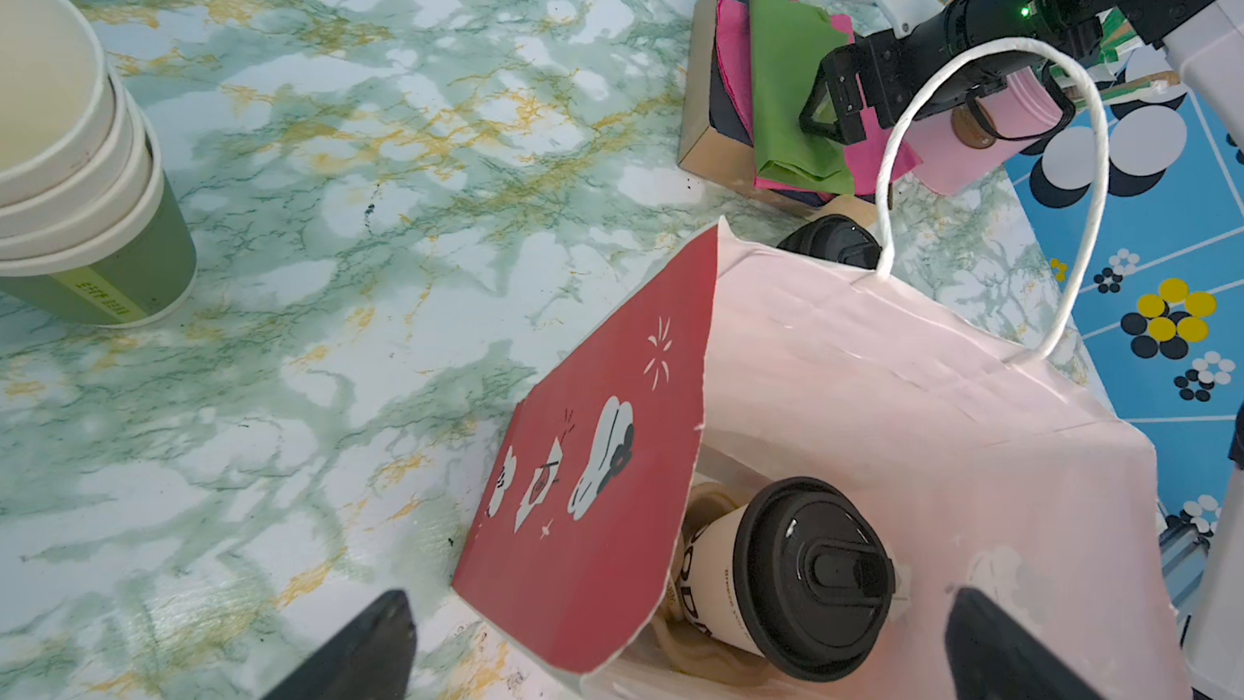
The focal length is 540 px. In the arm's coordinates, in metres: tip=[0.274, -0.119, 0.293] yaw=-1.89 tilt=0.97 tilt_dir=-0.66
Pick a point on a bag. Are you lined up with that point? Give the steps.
Bag: at (917, 426)
Going straight down, the gripper lands at: (623, 609)
Error right in the image ≈ 0.179 m
Error up in the image ≈ 0.065 m
Image right, in the arm's axes = (cos(yaw), sin(yaw)) = (cos(-1.89), sin(-1.89)) = (-0.314, -0.949)
Image up, in the arm's axes = (-sin(yaw), cos(yaw)) = (0.949, -0.314)
Move = error right × image right + error up × image up = 0.179 × (-0.314, -0.949) + 0.065 × (0.949, -0.314) = (0.005, -0.190) m
New position = tip + move = (0.274, -0.119) + (0.005, -0.190) = (0.279, -0.309) m
Distance to move = √(0.005² + (-0.190)²) = 0.190 m
Lined up (within 0.02 m)? 0.190 ≥ 0.02, so no
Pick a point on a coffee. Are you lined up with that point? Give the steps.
Coffee: at (784, 577)
Going straight down, the gripper lands at: (623, 609)
Error right in the image ≈ 0.124 m
Error up in the image ≈ 0.003 m
Image right, in the arm's axes = (cos(yaw), sin(yaw)) = (cos(-1.89), sin(-1.89)) = (-0.314, -0.949)
Image up, in the arm's axes = (-sin(yaw), cos(yaw)) = (0.949, -0.314)
Move = error right × image right + error up × image up = 0.124 × (-0.314, -0.949) + 0.003 × (0.949, -0.314) = (-0.036, -0.119) m
New position = tip + move = (0.274, -0.119) + (-0.036, -0.119) = (0.238, -0.238) m
Distance to move = √((-0.036)² + (-0.119)²) = 0.124 m
Lined up (within 0.02 m)? 0.124 ≥ 0.02, so no
